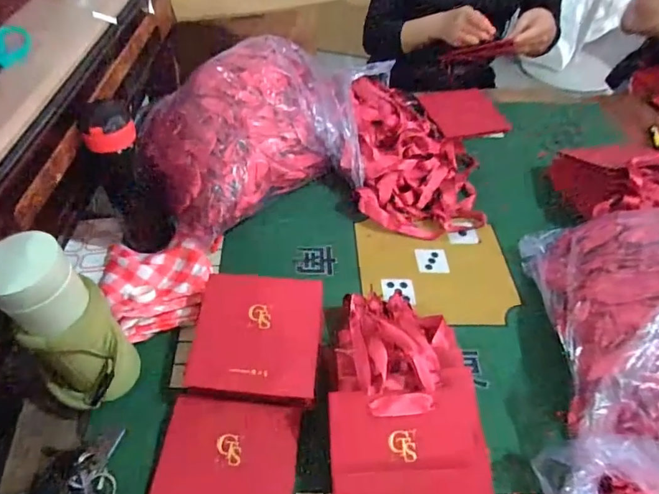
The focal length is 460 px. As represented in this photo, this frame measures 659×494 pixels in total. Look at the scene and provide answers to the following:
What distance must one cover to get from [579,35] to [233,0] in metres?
1.538

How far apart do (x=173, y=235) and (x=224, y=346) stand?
0.691ft

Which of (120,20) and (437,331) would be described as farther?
(120,20)

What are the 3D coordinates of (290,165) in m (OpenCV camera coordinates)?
(-0.060, -0.124, 0.697)

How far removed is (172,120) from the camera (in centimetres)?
63.7

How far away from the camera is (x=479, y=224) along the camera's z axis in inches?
28.89

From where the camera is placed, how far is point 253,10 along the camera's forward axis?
101.0 centimetres

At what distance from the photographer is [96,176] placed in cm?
57.5

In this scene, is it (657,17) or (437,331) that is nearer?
(437,331)

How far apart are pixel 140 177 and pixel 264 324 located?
272 mm

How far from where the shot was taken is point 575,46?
6.367 feet

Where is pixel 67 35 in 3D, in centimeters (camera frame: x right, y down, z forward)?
(-32.8, -26.4, 54.7)

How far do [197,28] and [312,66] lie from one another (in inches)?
15.42

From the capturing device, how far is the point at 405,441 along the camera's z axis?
45.2cm

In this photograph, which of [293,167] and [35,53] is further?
[293,167]

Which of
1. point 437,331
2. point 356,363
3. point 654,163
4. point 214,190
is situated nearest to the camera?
point 356,363

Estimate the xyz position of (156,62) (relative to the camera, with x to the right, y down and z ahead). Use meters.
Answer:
(-0.303, -0.323, 0.778)

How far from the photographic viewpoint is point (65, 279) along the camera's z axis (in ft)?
1.265

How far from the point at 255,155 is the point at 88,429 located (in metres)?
0.394

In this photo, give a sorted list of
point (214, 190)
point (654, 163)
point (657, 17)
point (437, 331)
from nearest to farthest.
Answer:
point (437, 331)
point (214, 190)
point (654, 163)
point (657, 17)

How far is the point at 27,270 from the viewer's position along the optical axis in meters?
0.356

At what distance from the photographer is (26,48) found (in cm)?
50.9

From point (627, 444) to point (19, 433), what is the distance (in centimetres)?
61.2
